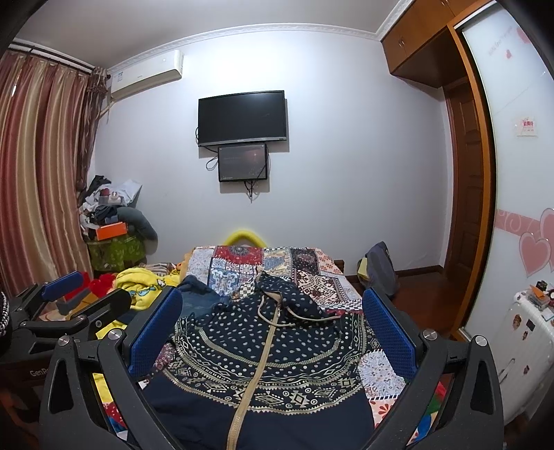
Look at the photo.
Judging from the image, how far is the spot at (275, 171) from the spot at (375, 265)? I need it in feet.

Somewhere around 3.8 feet.

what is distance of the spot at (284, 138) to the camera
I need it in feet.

Looks like 5.2 feet.

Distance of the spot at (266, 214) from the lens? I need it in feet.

The depth is 5.9 feet.

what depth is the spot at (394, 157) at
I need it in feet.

Around 5.3 feet.

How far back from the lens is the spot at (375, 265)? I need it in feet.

That's 5.3 feet.

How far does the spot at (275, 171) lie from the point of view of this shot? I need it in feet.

5.6 feet.

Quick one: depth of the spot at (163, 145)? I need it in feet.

5.5 feet or so.

